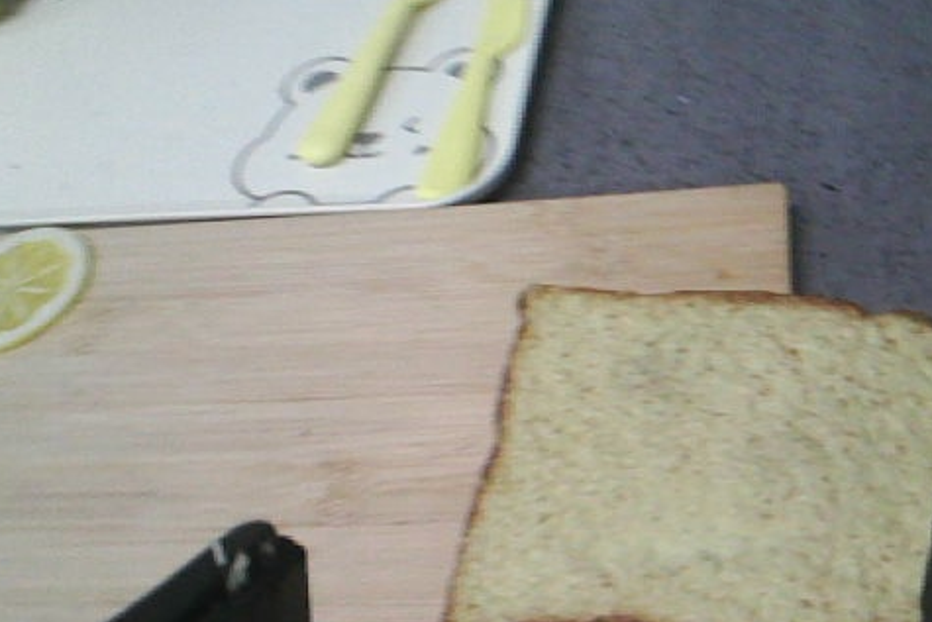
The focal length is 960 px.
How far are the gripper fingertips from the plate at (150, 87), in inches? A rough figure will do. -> 17 in
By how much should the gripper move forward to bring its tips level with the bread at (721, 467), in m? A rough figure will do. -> 0.14 m
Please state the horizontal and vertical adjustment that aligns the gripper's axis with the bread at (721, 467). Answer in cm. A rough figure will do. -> right by 3 cm / down by 6 cm
